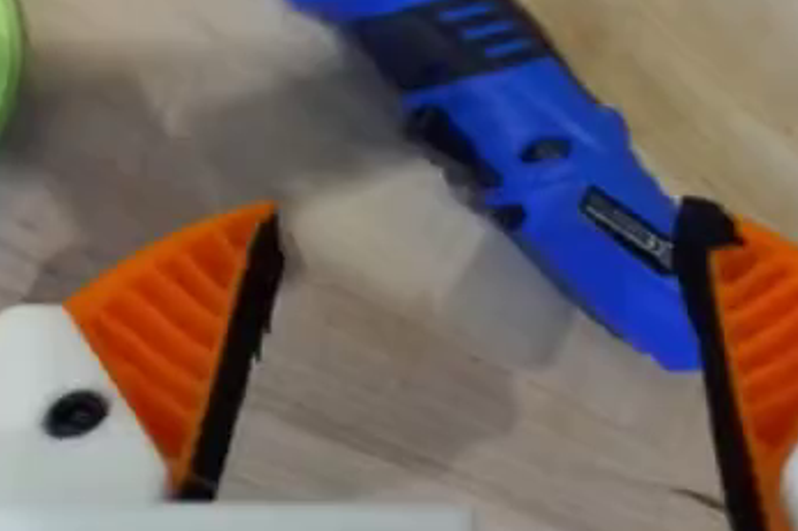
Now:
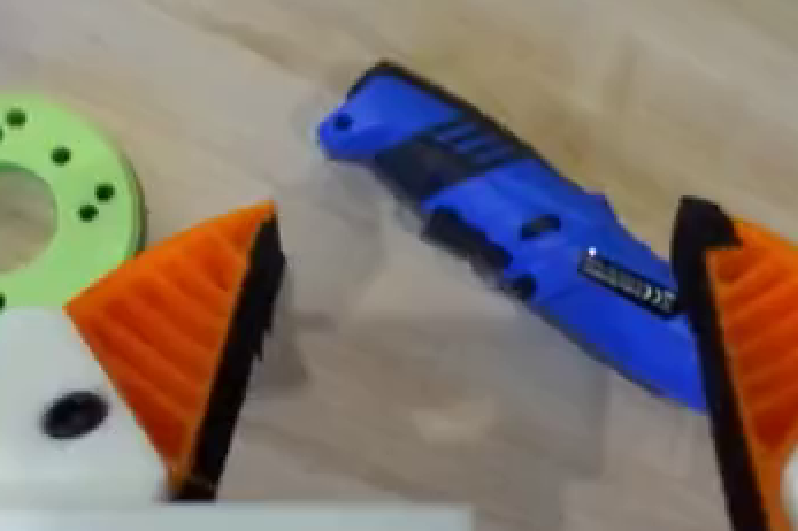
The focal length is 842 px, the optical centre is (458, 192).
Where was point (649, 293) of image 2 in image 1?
[651, 243]
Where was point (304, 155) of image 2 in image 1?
[259, 0]
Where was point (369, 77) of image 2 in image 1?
out of view
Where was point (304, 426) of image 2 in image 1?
hidden
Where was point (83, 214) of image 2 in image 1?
out of view
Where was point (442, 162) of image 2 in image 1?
[442, 48]
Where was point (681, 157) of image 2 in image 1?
[698, 65]
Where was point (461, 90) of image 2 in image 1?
out of view
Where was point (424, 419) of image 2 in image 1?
[365, 347]
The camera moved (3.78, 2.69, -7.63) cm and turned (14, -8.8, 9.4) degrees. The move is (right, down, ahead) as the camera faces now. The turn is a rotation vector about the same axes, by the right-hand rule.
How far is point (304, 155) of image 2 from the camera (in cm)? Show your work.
Same point in image 1: (259, 0)
Lens distortion: small
Corrected for the turn = (259, 0) rotated by (-14, 8.8, -9.4) degrees = (384, 234)
Parallax in x = 384 - 304 = 80 px
Pixels from centre = 384 - 458 = -74 px
Depth = (focal length * move right - pixels from centre * move ahead) / parallax = (842 * 3.78 - (-74) * (-7.63)) / 80 = (3182.76 - 564.62) / 80 = 2618.14 / 80 = 32.7 cm
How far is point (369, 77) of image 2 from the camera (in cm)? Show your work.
Same point in image 1: out of view, so can't triangulate
Estimated depth ~ 31.4 cm
